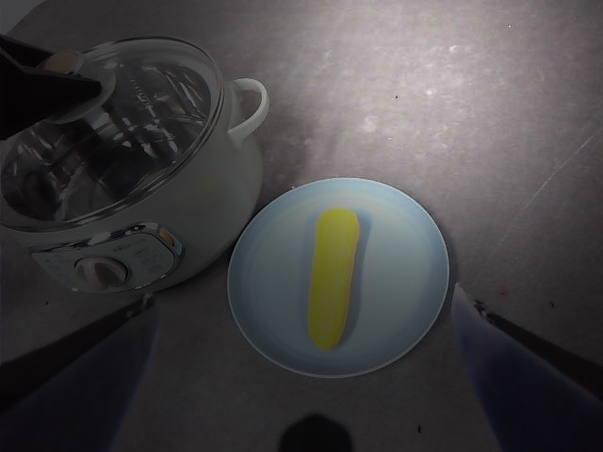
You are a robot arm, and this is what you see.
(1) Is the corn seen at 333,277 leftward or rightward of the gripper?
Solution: right
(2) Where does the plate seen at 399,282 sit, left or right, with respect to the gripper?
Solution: right
